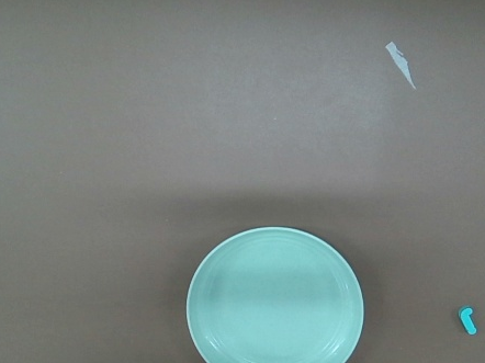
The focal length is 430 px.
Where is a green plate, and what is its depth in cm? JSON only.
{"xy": [275, 297], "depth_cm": 49.4}
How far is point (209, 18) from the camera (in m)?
0.442
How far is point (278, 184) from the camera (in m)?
0.473
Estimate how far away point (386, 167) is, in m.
0.464
